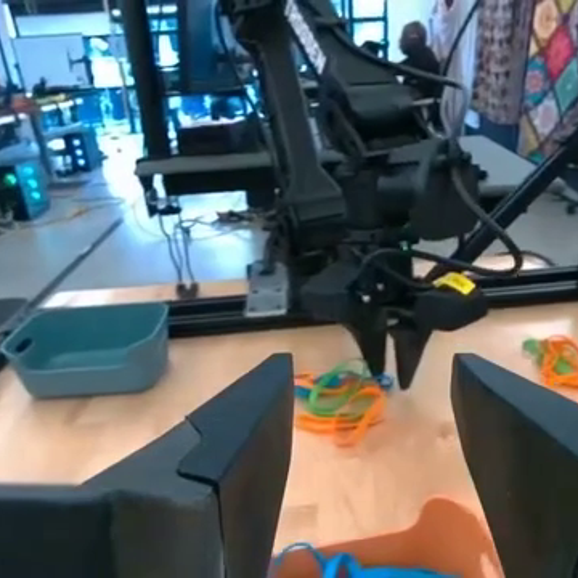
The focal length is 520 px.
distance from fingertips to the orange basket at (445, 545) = 244 millimeters
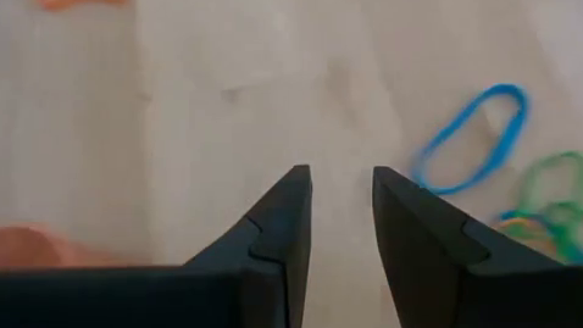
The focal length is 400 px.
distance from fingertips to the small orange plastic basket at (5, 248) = 135 millimeters
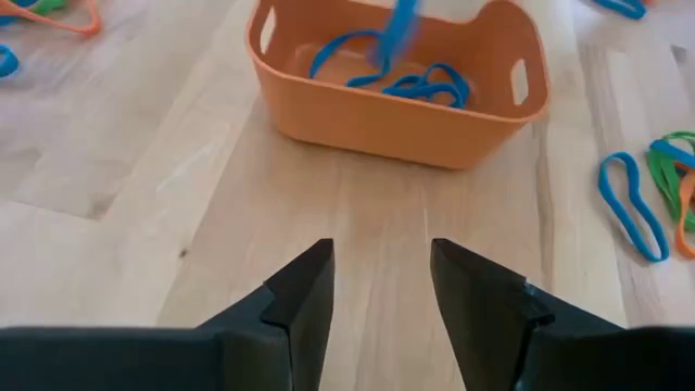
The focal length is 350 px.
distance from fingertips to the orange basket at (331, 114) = 92 millimeters
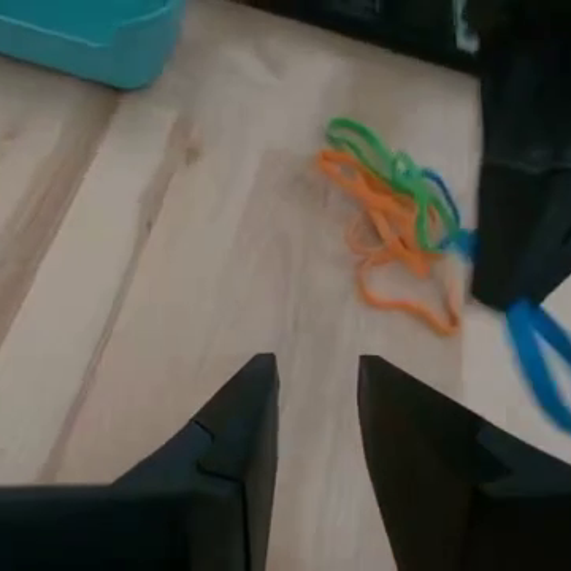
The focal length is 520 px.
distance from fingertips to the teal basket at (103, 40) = 261 millimeters
